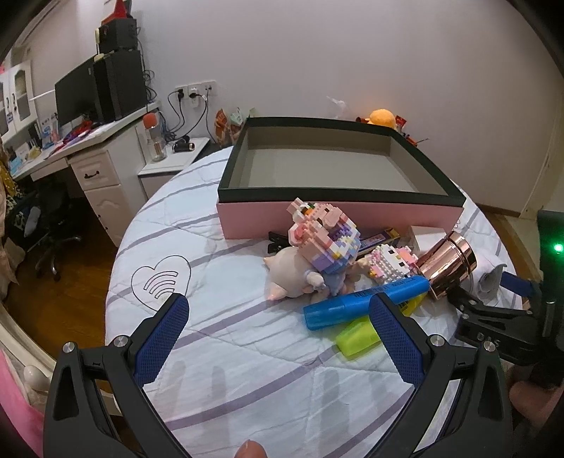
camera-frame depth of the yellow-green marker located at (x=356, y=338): 0.133 metres.
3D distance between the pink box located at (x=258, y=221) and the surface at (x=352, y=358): 0.144 metres.
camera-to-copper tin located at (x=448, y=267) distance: 0.140 metres.
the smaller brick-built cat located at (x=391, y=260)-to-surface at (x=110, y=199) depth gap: 0.665 metres.
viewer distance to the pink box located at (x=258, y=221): 0.204 metres.
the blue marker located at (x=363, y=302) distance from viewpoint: 0.142 metres.
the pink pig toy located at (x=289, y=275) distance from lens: 0.156 metres.
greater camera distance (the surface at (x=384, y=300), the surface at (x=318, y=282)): The surface at (x=318, y=282).
